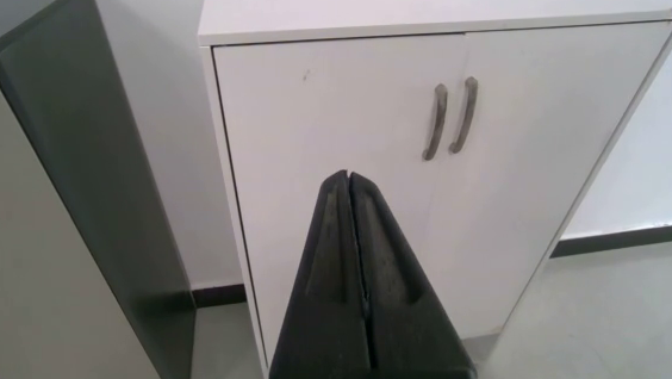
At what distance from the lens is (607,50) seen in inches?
18.27

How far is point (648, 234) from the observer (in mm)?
1211

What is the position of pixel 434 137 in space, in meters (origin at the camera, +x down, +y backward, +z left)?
(-0.061, -0.472, -0.117)

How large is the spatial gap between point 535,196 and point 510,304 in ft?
0.960

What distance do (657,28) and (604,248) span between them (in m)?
0.924

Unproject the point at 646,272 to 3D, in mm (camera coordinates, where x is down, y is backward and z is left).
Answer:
(238, -1139, -888)

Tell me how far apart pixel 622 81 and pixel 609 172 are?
62.1 cm

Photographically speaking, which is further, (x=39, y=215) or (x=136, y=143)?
(x=136, y=143)

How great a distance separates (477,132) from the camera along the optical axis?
1.631ft

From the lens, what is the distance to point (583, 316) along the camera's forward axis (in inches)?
40.53

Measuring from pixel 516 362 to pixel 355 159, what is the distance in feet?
2.484

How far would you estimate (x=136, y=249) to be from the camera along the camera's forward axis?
63.2cm

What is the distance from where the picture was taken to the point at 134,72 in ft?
2.060

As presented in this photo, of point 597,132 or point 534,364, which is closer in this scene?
point 597,132

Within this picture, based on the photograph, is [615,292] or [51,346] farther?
[615,292]

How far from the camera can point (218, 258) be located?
92.3cm

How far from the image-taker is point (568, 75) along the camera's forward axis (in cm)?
47.3

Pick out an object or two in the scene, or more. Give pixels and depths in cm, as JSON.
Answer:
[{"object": "handles", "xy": [439, 119], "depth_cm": 45.7}]
